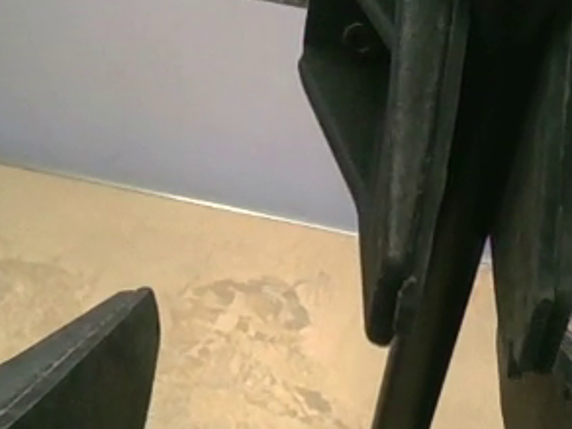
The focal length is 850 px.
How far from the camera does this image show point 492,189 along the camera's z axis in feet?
0.354

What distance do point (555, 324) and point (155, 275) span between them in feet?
1.534

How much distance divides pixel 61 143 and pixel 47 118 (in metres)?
0.023

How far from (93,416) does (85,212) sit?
501mm

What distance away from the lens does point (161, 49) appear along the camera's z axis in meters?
0.634

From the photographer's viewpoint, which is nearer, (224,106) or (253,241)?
(253,241)

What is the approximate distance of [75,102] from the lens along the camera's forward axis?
0.674 m

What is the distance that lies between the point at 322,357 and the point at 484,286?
0.136 metres

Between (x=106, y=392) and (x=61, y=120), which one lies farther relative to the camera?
(x=61, y=120)

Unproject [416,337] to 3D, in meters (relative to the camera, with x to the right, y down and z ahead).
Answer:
(0.020, 0.018, 0.127)

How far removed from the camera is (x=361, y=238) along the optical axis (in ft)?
0.357

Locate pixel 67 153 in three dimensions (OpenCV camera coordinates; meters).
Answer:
(-0.174, -0.050, 0.698)

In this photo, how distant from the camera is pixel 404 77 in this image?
96 millimetres

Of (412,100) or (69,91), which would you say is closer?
(412,100)

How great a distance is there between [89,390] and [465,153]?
0.057 m

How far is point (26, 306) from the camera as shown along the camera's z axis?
1.674 ft

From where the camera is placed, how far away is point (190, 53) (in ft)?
2.068

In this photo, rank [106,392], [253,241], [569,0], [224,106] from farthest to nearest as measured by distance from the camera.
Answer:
[224,106], [253,241], [106,392], [569,0]

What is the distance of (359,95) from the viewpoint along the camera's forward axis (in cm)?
14.0

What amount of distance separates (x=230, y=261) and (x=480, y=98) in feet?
1.542

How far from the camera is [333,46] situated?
151 mm

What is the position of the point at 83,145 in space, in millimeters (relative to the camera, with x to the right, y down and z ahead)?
(-160, -55, 690)

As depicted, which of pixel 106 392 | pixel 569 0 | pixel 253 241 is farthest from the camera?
pixel 253 241
